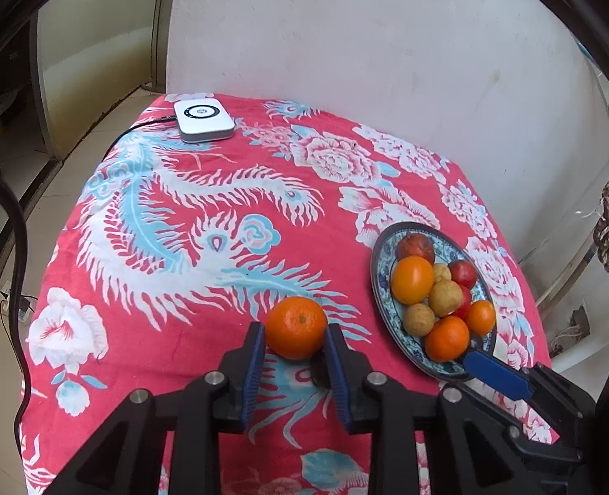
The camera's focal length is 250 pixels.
Q: Q: distance between the point at x=221, y=320 and the red flowered cloth located at x=180, y=231, in centimetres?
A: 7.3 centimeters
Q: how far away is the red flowered cloth located at x=180, y=231 from the camera in this shot
Use centimetres.
A: 16.5 centimeters
Q: Please tell me the depth of the point at x=451, y=342 as seen from the camera. Use centimetres.
A: 13.7 centimeters
Q: Give me the range from the camera to the loose orange located at x=296, y=328. Use centimetres.
A: 12.0 centimeters
Q: Give the depth of the point at x=184, y=341 relative to the camera. Use centimetres.
A: 12.3 centimeters
Q: Find the depth of the point at x=475, y=360. Use centimetres.
A: 12.5 centimeters
Q: Between the point at x=156, y=263 and the point at x=347, y=257, which is at greater depth?
A: The point at x=347, y=257
Q: Where along the depth axis is the point at x=221, y=320, counting from the camera, in centimetres?
A: 13.7 centimeters
